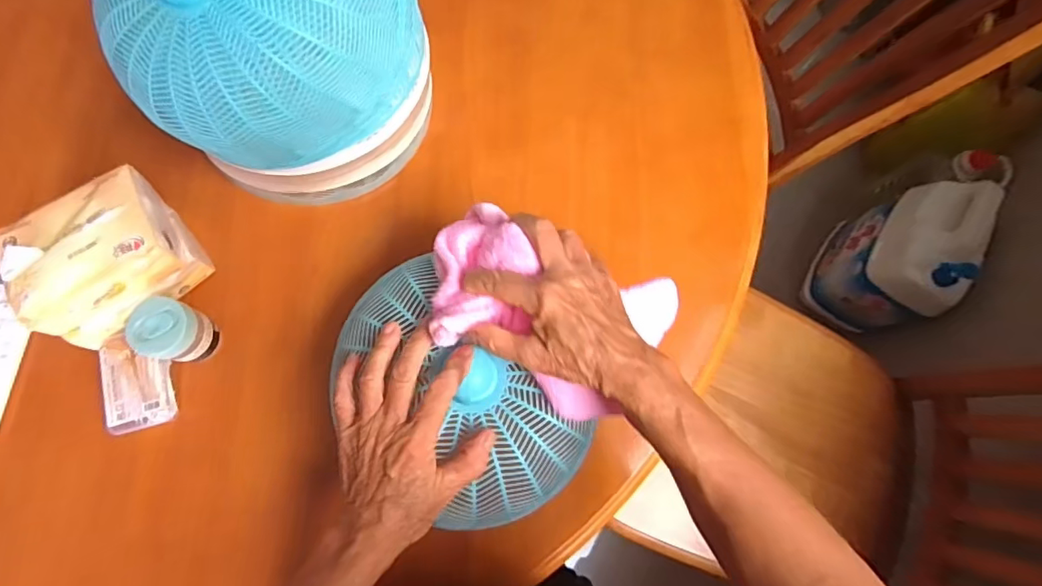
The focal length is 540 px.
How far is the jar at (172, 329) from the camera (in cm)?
46.3
